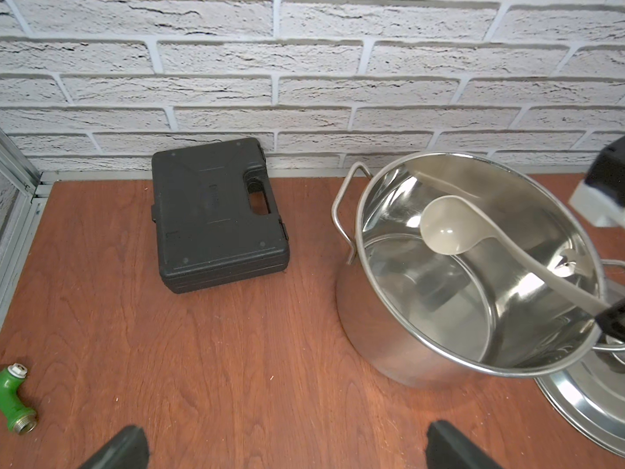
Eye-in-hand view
left or right from the jaws to the black case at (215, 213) = left
measured depth of the black case (cm) = 44.7
